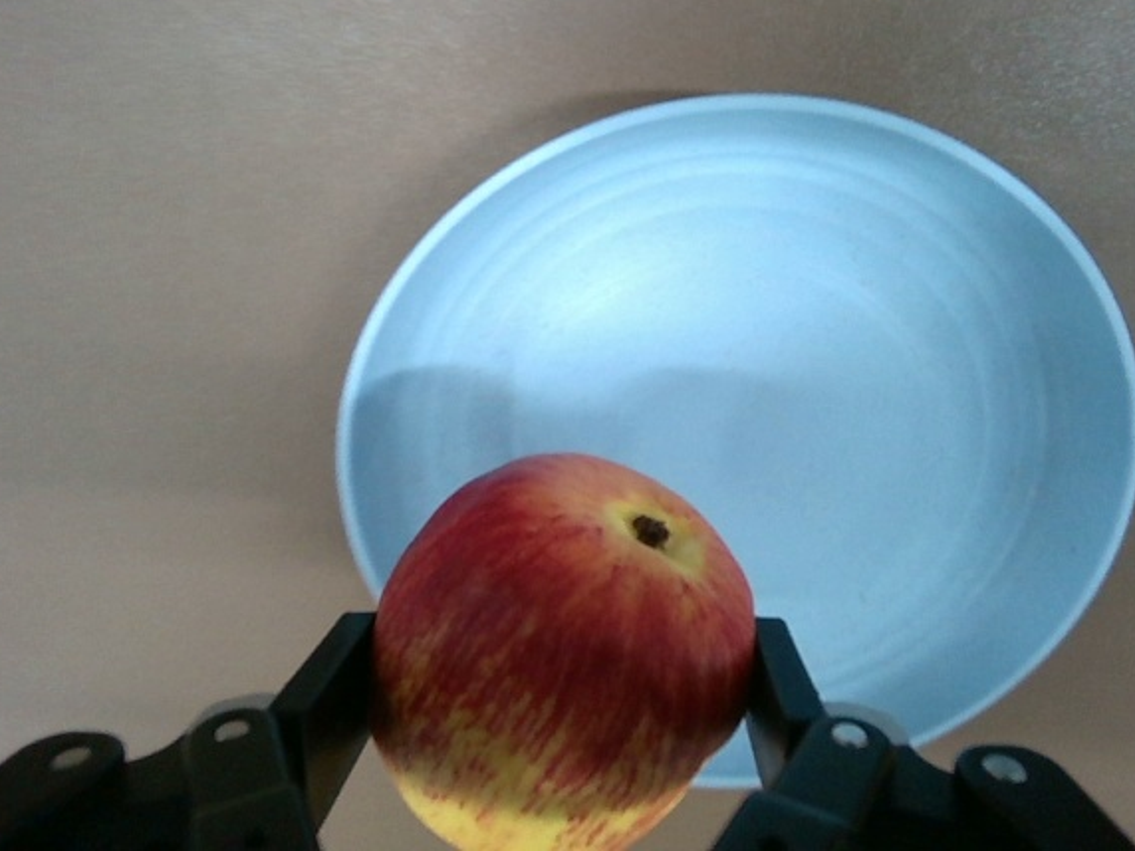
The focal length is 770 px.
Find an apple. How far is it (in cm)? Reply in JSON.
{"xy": [562, 657], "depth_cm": 12.0}
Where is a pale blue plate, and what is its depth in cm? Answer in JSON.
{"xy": [804, 377], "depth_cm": 19.9}
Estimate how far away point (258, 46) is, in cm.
17.9
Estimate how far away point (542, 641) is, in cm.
12.1
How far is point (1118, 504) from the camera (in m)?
0.190
